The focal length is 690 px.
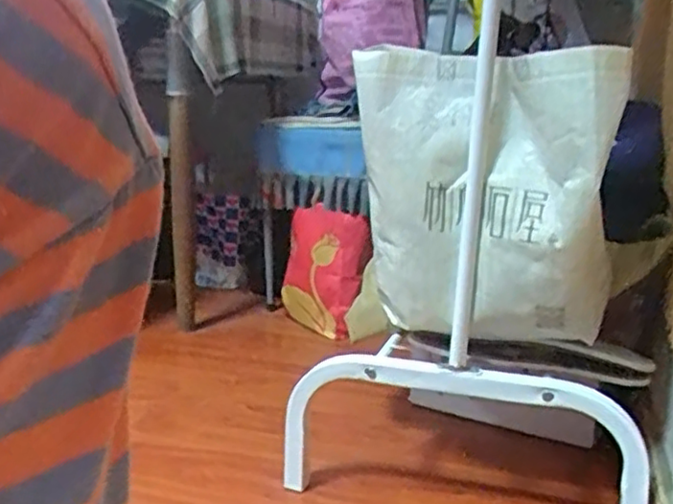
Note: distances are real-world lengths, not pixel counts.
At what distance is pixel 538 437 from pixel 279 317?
682 millimetres

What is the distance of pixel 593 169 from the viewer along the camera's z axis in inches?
24.95

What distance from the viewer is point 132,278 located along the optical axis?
201mm

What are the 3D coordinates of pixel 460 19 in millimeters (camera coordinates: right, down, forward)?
(265, -497, 1486)

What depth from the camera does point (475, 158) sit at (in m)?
0.722

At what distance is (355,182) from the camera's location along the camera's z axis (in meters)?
1.332

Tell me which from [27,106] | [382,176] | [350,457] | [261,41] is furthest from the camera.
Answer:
[261,41]

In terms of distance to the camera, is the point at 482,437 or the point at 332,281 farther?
the point at 332,281

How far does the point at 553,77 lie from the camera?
65.7 cm

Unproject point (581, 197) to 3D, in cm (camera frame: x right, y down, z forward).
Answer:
(23.2, -5.1, 65.7)

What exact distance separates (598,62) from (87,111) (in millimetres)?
559

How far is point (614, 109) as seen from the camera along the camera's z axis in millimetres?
624

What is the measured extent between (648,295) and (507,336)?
179 mm

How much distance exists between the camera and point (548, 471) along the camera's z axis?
0.913m

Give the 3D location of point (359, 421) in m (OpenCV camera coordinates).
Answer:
(0.035, 0.250, 1.025)

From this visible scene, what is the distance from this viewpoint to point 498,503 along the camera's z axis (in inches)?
32.56

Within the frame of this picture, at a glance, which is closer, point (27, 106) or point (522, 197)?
point (27, 106)

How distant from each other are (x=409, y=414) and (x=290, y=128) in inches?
24.48

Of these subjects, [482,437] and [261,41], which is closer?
[482,437]

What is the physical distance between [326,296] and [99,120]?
1196mm

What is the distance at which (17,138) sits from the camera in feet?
0.560

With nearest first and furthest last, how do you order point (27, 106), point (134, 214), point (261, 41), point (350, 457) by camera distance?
point (27, 106) → point (134, 214) → point (350, 457) → point (261, 41)

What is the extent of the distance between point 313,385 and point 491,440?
12.46 inches
